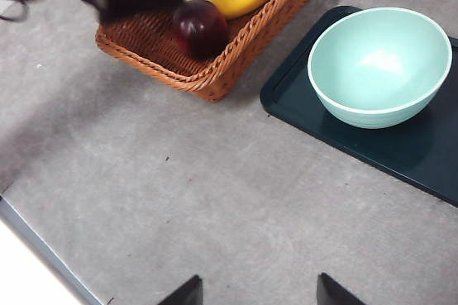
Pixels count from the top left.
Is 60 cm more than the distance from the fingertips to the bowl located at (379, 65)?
Yes.
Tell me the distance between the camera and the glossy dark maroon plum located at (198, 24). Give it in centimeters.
40.9
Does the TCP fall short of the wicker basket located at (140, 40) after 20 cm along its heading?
Yes.
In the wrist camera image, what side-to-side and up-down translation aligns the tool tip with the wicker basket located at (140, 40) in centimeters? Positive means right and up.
[-14.9, 8.5]
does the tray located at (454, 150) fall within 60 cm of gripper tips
Yes.
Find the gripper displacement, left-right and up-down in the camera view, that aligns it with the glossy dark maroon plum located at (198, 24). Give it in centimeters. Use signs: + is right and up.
[-6.5, 10.0]
